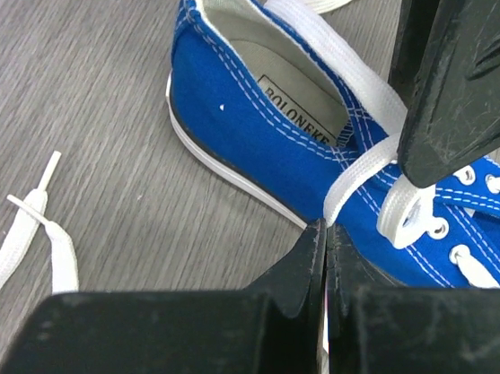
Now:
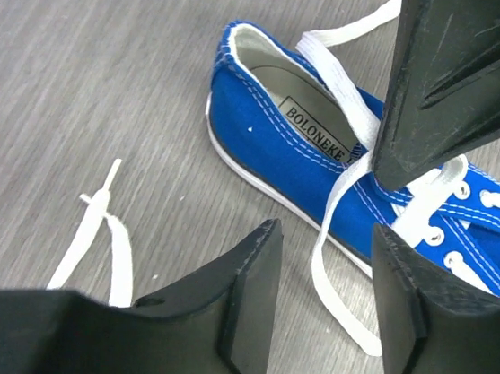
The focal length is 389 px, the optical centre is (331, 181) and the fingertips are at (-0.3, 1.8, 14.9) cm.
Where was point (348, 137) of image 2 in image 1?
[334, 122]
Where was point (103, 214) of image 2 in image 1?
[39, 220]
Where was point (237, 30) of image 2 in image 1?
out of view
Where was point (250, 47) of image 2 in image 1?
[221, 6]
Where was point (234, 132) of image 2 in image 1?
[202, 112]
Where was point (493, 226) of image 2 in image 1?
out of view
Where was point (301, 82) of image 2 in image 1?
[280, 60]
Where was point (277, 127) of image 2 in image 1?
[255, 103]
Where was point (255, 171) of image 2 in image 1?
[227, 161]
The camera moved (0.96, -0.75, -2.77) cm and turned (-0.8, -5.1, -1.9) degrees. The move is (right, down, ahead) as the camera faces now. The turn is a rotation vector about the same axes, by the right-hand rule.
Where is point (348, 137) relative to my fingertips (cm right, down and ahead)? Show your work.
In image 1: (334, 122)
Lens distortion: small
Without the rotation = (334, 122) rotated by (0.8, 5.1, 1.9) degrees = (371, 117)
Disparity in x = 371 − 348 = 23 px
Pixels from centre = 371 − 331 = 40 px
Depth = (focal length × move right − pixels from centre × move ahead) ÷ disparity = (389 × 0.96 − 40 × (-2.77)) ÷ 23 = (373.44 − (-110.8)) ÷ 23 = 484.24 ÷ 23 = 21.1 cm
Right of the camera = (x − centre x) × depth ÷ focal length = (348 − 331) × 21.1 ÷ 389 = 0.9 cm
Down from the camera = (y − centre y) × depth ÷ focal length = (137 − 181) × 21.1 ÷ 389 = -2.4 cm
Offset = (right, down, depth) − fingertips = (0.9, -2.4, 21.1) − (-0.3, 1.8, 14.9) = (1.2, -4.2, 6.2) cm
Would closing now pinch that exact spot? no
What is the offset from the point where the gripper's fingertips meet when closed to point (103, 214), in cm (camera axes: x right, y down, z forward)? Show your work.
In image 1: (39, 220)
Lens distortion: small
Without the rotation = (39, 220) rotated by (0.8, 5.1, 1.9) degrees = (89, 204)
Disparity in x = 89 − 103 = -14 px
Pixels from centre = 89 − 331 = -242 px
Depth = (focal length × move right − pixels from centre × move ahead) ÷ disparity = (389 × 0.96 − (-242) × (-2.77)) ÷ (-14) = (373.44 − 670.34) ÷ (-14) = -296.9 ÷ (-14) = 21.2 cm
Right of the camera = (x − centre x) × depth ÷ focal length = (103 − 331) × 21.2 ÷ 389 = -12.4 cm
Down from the camera = (y − centre y) × depth ÷ focal length = (214 − 181) × 21.2 ÷ 389 = 1.8 cm
Offset = (right, down, depth) − fingertips = (-12.4, 1.8, 21.2) − (-0.3, 1.8, 14.9) = (-12.1, 0.0, 6.3) cm
Would closing now pinch that exact spot? no
